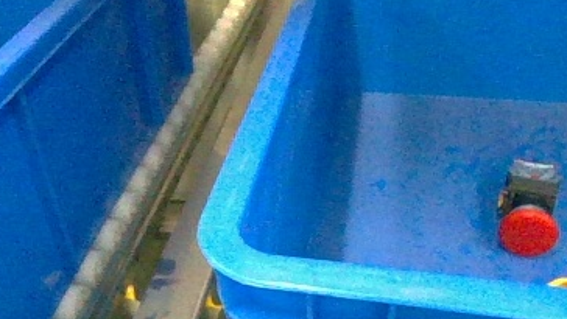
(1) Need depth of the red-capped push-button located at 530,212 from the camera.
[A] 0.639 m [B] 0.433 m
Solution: [B] 0.433 m
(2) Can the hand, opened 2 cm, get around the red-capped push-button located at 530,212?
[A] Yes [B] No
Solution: [B] No
